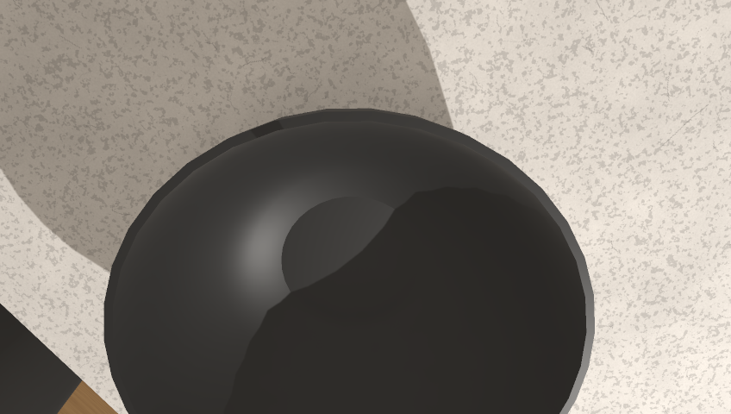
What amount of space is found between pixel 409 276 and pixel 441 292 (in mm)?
18

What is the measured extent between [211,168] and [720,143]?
22.8 centimetres

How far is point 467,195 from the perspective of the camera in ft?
0.71

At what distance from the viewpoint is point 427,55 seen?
22.0cm

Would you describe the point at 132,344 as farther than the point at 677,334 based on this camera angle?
No

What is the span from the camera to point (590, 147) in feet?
0.77

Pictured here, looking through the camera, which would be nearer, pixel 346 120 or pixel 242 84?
pixel 346 120

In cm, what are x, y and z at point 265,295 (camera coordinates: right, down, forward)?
(-4.9, 4.3, 25.0)

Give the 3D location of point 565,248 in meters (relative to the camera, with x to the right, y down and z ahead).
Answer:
(0.069, 0.014, 0.174)

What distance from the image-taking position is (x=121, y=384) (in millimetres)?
182

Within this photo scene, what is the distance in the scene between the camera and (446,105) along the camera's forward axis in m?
0.23

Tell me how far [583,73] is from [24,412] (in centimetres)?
34.8

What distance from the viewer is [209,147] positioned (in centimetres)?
23.1

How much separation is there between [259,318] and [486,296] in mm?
110

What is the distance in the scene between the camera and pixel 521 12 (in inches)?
8.45

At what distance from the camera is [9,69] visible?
0.713ft

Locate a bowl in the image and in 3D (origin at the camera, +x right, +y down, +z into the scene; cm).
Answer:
(349, 279), at (-0.8, 3.6, 25.2)

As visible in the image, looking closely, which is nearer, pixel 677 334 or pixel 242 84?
pixel 242 84
